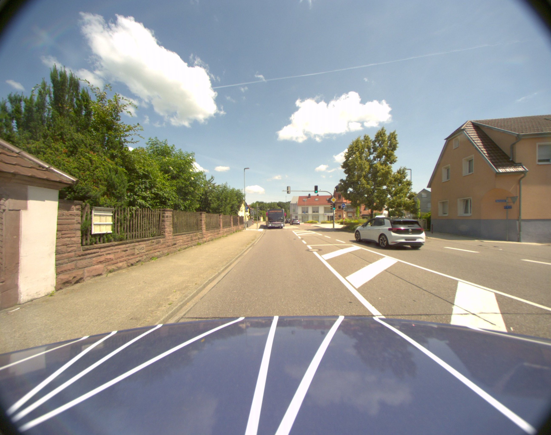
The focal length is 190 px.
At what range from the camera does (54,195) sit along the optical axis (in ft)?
12.4

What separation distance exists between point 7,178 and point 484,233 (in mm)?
22502

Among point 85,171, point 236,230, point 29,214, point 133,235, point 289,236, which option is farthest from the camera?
point 236,230

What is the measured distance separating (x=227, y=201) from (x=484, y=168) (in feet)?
67.1

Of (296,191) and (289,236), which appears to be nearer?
(289,236)

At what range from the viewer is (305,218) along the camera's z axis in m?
66.2

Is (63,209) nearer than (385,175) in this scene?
Yes

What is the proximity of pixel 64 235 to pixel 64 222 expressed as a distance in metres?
0.27

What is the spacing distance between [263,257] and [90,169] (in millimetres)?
6089

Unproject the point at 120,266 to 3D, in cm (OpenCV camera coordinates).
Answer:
(-440, 132, 547)

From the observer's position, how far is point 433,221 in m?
20.1

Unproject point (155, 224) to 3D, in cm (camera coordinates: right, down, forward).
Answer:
(-451, 17, 722)

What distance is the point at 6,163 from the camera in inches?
135

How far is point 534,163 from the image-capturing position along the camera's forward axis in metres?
12.6

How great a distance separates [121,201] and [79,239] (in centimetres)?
146

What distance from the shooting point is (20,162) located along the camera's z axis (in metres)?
3.57

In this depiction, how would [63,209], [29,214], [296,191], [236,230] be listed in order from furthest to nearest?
[296,191]
[236,230]
[63,209]
[29,214]

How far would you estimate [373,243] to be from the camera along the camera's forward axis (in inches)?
401

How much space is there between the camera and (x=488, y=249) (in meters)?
10.4

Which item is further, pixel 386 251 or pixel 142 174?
pixel 386 251

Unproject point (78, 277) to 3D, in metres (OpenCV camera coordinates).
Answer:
(-4.44, 1.29, 4.34)

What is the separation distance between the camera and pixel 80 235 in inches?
174

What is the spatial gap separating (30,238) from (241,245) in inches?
341
